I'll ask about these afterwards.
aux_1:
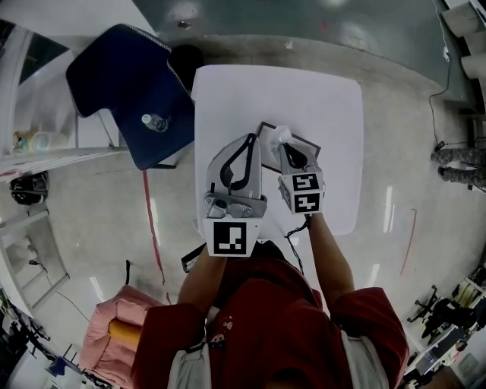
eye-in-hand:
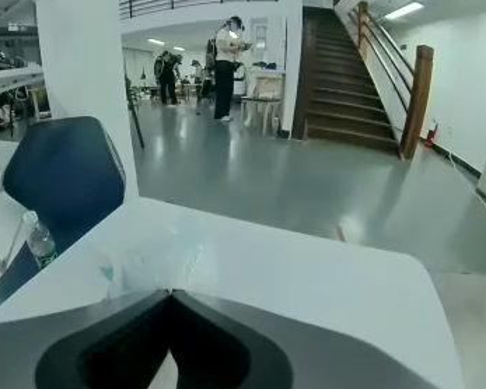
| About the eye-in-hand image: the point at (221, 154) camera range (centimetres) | 190.1 |
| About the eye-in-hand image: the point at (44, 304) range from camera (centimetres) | 17.2 |
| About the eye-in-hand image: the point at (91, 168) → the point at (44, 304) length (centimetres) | 46.2 |
